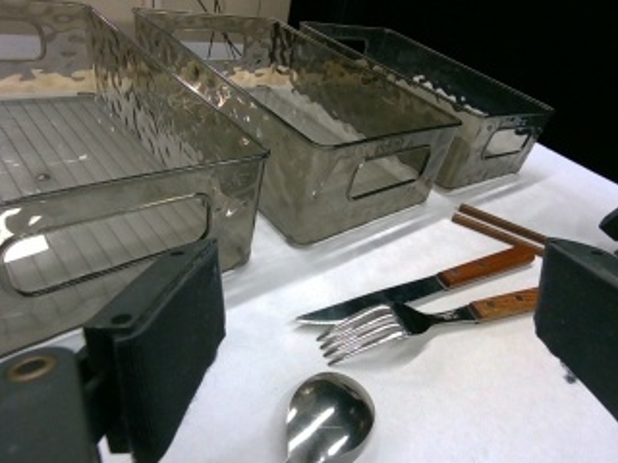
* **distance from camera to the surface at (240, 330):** 22 centimetres.
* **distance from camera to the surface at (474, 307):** 25 centimetres.
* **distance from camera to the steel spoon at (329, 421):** 19 centimetres.
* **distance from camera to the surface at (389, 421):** 19 centimetres.
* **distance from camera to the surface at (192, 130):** 27 centimetres.
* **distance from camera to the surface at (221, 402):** 19 centimetres.
